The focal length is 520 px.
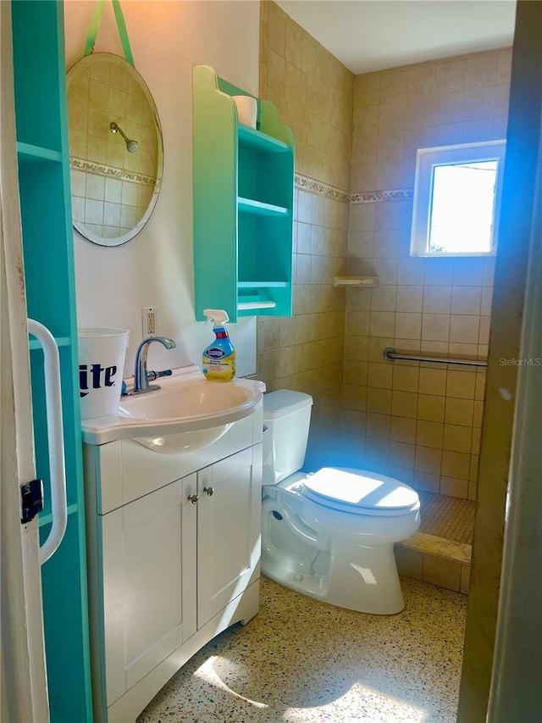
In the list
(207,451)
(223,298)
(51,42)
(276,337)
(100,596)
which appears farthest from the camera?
(276,337)

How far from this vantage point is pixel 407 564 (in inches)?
90.2

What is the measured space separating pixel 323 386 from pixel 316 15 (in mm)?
1775

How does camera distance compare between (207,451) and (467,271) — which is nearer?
(207,451)

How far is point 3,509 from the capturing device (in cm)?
59

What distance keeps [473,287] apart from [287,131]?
1302 millimetres

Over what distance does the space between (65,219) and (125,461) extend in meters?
0.59

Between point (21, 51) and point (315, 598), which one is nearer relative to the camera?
point (21, 51)

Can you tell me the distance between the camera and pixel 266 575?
2.24 metres

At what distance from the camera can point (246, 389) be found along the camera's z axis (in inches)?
67.0

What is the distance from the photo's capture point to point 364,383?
122 inches

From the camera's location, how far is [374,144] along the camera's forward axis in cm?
288

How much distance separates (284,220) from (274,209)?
0.12 meters

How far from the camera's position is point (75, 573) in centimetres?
125

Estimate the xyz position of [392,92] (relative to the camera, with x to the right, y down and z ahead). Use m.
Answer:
(0.66, -1.45, 2.80)

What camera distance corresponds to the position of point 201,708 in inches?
60.5

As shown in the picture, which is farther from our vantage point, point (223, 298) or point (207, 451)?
point (223, 298)

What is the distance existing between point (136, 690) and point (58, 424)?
89cm

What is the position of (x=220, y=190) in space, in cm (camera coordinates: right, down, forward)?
(-18, -61, 183)

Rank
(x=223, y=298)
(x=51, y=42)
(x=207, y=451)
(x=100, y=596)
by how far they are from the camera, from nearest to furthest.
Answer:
(x=51, y=42), (x=100, y=596), (x=207, y=451), (x=223, y=298)

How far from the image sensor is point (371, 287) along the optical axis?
300cm

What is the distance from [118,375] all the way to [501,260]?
3.77 feet

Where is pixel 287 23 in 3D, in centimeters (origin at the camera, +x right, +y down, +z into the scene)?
(7, -149, 228)
